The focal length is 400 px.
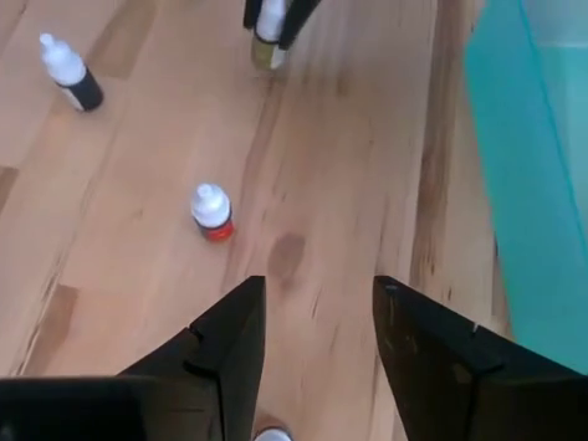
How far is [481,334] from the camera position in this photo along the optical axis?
0.071m

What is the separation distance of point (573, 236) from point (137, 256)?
0.652 ft

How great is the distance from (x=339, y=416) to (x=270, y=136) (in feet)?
0.502

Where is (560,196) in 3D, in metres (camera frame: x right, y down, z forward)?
(0.112, -0.010, 0.172)

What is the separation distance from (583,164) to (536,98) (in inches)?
3.37

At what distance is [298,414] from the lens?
0.188 m

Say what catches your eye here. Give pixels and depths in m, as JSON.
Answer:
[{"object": "red-banded bottle", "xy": [211, 211], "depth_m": 0.180}]

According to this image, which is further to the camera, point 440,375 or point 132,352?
point 132,352

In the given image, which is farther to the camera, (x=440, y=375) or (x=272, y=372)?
(x=272, y=372)

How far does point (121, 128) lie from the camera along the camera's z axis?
231 mm

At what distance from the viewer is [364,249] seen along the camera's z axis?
21.6cm

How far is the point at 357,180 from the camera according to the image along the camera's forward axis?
0.230 meters

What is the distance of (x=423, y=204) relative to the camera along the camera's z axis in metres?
0.227

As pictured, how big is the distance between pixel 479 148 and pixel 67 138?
23.9 cm

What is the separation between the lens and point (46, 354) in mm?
189

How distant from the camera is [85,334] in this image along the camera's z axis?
193 mm

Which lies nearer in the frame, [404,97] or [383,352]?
[383,352]

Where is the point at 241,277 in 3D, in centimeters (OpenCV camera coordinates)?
(-2.7, 2.9, 20.7)
